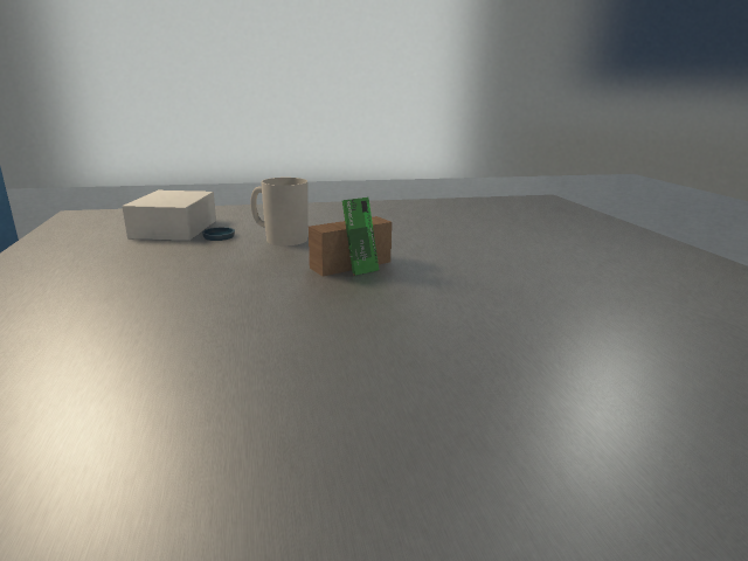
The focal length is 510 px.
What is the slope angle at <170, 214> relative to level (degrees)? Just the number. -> 90
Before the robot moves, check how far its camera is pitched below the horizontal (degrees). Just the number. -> 21
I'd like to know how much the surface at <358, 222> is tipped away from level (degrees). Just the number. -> 73
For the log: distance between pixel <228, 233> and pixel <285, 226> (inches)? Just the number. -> 5
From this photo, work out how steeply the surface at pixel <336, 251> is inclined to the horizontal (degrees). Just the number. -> 90
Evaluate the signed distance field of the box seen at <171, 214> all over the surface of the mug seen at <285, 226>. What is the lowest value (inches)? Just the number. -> 4
